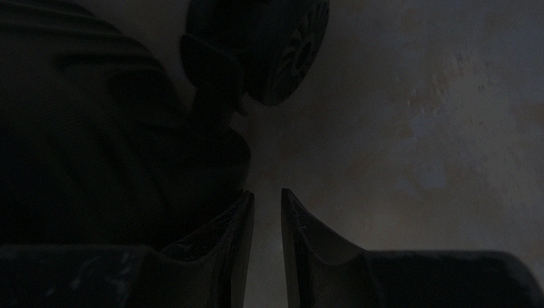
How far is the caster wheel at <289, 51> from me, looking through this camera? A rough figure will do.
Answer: The caster wheel at <289, 51> sits about 0.10 m away.
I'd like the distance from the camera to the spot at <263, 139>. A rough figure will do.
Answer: Close to 0.16 m.
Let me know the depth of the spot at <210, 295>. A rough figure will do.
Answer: 0.06 m or so.
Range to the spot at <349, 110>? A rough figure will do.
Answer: The spot at <349, 110> sits about 0.14 m away.
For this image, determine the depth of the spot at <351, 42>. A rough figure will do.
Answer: About 0.13 m.
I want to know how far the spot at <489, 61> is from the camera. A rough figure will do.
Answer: About 0.11 m.
